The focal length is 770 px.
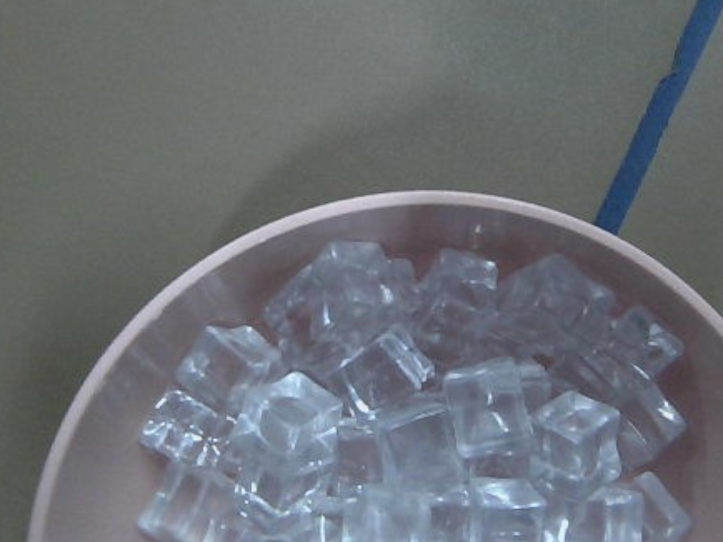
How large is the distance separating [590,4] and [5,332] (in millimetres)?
252

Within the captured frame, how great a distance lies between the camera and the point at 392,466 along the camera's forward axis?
9.23 inches

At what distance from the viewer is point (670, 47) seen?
0.285 m

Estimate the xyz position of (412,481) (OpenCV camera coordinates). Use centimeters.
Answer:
(1.5, 6.3, 23.3)

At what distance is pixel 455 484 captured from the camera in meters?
0.232

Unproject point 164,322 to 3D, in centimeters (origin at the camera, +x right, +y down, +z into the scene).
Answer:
(-5.1, 1.3, 20.3)

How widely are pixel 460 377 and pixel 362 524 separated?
0.171ft

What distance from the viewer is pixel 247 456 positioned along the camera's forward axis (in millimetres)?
239

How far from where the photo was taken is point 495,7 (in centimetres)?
28.7

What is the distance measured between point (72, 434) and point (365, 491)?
0.286 ft

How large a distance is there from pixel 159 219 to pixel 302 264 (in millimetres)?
87

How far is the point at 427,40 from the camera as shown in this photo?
0.944 ft

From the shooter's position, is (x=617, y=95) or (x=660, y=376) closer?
(x=660, y=376)

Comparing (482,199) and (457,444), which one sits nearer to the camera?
(482,199)

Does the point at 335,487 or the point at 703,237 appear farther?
the point at 703,237

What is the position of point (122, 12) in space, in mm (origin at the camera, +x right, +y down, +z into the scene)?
(-89, -96, 290)

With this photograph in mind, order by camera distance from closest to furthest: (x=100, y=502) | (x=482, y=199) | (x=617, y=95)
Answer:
(x=482, y=199) → (x=100, y=502) → (x=617, y=95)

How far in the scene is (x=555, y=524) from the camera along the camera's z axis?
0.756ft

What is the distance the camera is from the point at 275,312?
24.1 centimetres

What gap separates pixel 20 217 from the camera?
11.58 inches

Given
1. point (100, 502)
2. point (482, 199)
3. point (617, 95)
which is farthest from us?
point (617, 95)

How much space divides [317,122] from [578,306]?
0.402 ft

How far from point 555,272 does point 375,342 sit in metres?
0.058
